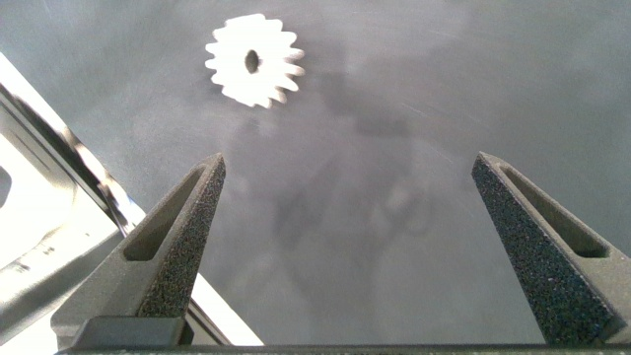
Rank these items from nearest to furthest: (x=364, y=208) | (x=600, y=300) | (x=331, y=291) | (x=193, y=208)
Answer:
(x=600, y=300) → (x=193, y=208) → (x=364, y=208) → (x=331, y=291)

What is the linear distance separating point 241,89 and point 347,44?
0.075 meters

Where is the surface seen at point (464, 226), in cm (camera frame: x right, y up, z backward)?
(11.7, -3.9, -25.7)

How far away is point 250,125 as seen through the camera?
0.227 metres

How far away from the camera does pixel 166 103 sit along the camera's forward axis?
8.67 inches

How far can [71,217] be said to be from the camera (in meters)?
0.316

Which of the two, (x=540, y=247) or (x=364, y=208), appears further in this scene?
(x=364, y=208)

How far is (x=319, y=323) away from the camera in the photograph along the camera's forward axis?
294 mm

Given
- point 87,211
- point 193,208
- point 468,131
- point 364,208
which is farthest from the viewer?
point 87,211

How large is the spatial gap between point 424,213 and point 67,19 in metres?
0.279

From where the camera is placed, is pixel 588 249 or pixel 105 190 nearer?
pixel 588 249

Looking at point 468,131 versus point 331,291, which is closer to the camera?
point 468,131

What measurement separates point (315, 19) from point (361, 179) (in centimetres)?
11.5

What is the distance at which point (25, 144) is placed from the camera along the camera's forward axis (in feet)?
0.938

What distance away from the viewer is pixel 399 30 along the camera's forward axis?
8.05 inches

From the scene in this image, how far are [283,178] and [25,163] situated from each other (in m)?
0.239

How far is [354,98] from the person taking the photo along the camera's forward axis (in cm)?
22.0

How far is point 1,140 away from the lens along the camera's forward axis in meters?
0.274

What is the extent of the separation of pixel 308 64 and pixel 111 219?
0.270 meters

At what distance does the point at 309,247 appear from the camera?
0.264m

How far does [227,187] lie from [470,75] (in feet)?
0.627

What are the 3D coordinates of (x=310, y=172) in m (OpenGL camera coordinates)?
(-0.007, 0.004, -0.240)

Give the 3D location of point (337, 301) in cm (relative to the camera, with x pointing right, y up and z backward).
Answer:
(1.6, -11.0, -28.5)
